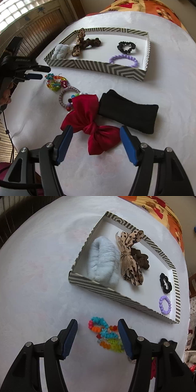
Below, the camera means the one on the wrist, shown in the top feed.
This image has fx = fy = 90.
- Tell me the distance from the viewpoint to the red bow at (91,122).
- It's about 14.4cm away.
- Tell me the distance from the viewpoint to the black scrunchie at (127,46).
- It's about 25.7cm away.
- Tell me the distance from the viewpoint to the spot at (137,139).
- It's about 8.3cm away.
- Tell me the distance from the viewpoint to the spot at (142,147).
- It's about 6.9cm away.
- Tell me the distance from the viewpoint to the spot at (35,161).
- It's about 5.6cm away.
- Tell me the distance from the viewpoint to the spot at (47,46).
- It's about 41.0cm away.
